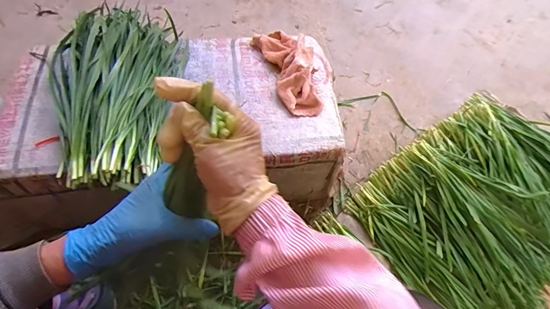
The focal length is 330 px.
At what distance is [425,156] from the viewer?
0.81m

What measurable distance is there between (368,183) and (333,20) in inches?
27.08

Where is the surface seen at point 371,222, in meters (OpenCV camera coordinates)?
(0.235, 0.164, 0.795)

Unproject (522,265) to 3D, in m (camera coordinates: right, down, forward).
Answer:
(0.570, 0.254, 0.752)

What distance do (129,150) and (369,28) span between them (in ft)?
3.33

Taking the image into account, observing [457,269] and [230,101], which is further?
[457,269]

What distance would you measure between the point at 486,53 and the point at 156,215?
1308mm

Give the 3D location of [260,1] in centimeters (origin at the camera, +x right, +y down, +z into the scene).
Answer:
(-5.6, -58.5, 125.0)

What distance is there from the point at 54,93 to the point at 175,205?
1.460 ft

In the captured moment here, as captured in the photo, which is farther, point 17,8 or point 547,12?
point 547,12

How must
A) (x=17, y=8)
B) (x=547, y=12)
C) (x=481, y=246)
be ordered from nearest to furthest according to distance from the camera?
(x=481, y=246) < (x=17, y=8) < (x=547, y=12)

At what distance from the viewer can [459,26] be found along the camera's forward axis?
1.25 metres

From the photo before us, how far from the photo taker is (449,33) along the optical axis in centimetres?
123.2

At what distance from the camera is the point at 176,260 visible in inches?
27.81

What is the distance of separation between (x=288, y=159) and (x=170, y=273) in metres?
0.36

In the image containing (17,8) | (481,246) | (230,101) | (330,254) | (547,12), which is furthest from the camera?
(547,12)

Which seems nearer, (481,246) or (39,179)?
(39,179)

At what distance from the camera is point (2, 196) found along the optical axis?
56.8 centimetres

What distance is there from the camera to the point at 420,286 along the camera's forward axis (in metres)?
0.73

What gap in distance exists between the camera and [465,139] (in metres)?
0.85

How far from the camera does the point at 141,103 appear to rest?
1.905ft

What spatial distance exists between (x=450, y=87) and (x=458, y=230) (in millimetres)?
532

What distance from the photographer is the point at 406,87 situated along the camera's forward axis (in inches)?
42.20
